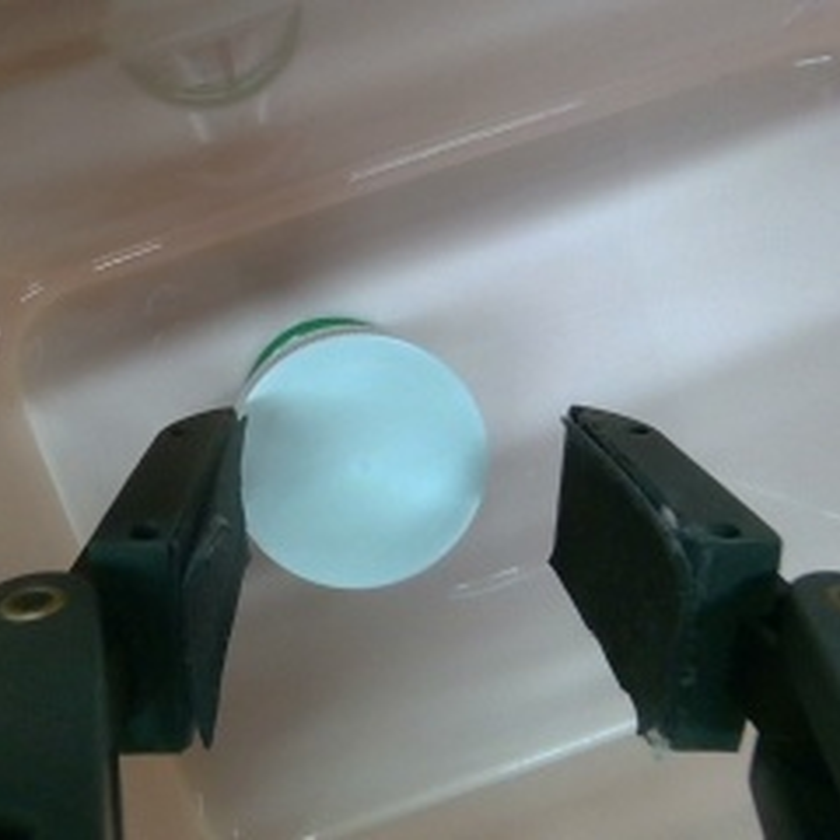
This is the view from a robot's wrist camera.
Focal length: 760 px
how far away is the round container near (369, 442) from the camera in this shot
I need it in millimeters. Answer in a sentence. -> The range from the camera to the round container near (369, 442) is 94 mm.
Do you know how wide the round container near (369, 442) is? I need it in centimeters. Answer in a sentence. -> The real width of the round container near (369, 442) is roughly 2.9 cm.
